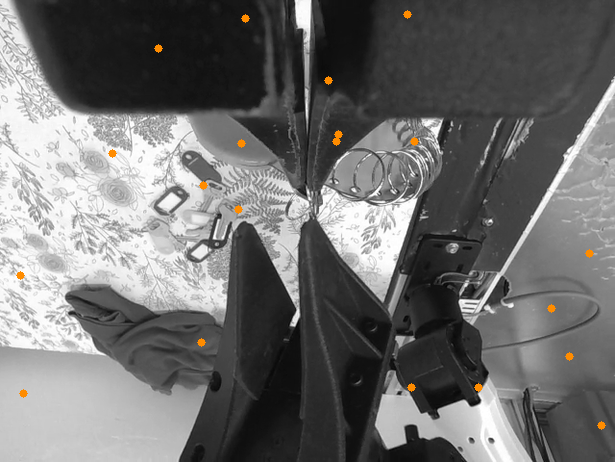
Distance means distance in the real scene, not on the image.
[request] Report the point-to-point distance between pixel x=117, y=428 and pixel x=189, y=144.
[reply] 52.9 centimetres
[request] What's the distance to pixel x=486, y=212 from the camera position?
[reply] 40.8 centimetres
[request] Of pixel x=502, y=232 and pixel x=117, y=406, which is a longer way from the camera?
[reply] pixel x=117, y=406
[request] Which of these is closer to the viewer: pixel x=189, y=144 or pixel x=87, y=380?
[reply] pixel x=189, y=144
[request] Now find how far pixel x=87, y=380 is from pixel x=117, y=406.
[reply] 8.3 centimetres
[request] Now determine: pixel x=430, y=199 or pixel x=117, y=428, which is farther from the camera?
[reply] pixel x=117, y=428
